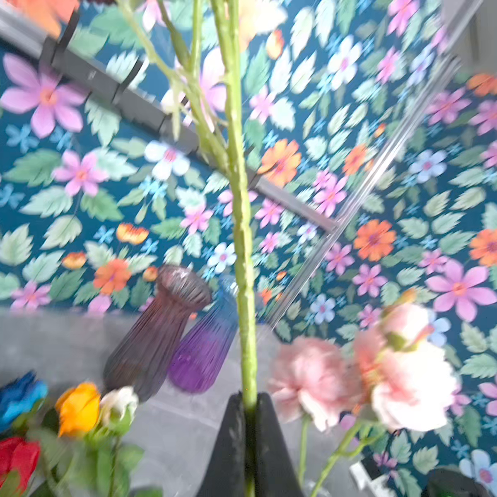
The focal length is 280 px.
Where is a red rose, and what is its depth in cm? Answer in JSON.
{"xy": [13, 454], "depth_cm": 30.2}
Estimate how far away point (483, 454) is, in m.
0.613
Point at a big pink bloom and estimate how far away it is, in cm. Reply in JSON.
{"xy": [457, 283], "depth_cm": 69.6}
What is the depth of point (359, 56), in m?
0.620
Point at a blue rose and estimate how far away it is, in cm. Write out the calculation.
Position in the image: (13, 401)
Endpoints: (4, 386), (20, 414)
Apparent span = sqrt((20 - 4)**2 + (414 - 386)**2) = 32 px
True span ~ 3.7 cm
Depth = focal length * true span / apparent span = 280 * 3.7 / 32 = 32.4 cm
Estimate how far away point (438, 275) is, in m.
0.728
